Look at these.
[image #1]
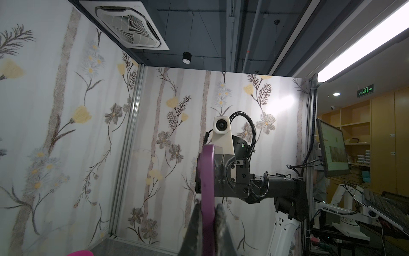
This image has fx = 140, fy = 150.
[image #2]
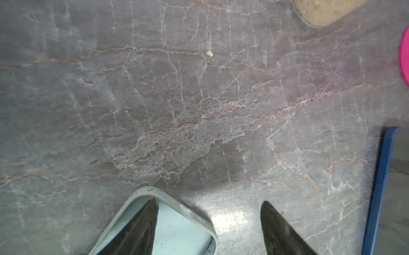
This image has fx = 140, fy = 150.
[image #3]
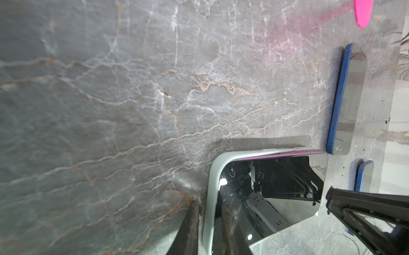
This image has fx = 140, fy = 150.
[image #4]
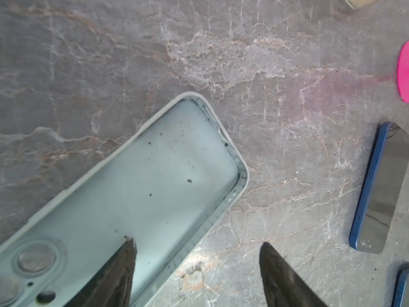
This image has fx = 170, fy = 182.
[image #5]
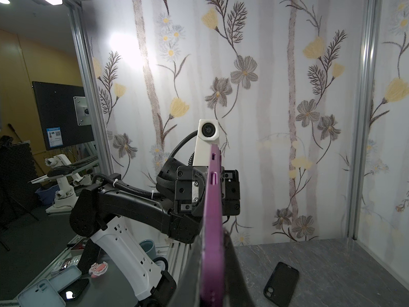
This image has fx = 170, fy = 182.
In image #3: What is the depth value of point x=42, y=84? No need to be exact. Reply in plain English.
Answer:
That's 57 millimeters.
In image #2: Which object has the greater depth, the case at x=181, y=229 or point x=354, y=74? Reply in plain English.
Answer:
Point x=354, y=74, by depth.
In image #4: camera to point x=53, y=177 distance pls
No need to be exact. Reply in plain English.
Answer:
Looks like 82 millimeters.
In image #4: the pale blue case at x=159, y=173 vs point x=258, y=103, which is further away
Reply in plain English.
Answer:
Point x=258, y=103 is the farther one.
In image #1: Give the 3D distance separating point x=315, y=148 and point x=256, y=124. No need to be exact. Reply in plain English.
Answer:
I'd say 305 millimeters.
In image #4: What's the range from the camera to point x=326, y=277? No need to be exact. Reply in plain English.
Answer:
It's roughly 195 millimeters from the lens.
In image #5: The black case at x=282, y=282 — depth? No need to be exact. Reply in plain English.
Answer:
Depth: 584 millimeters.
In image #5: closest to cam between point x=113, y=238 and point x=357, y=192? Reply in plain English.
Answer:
Point x=113, y=238, I think.
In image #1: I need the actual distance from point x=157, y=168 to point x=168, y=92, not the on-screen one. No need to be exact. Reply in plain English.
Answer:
That's roughly 438 millimeters.
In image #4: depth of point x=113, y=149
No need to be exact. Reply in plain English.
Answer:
About 93 millimeters from the camera.
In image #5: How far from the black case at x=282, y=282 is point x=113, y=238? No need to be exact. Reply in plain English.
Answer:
It's about 546 millimeters.
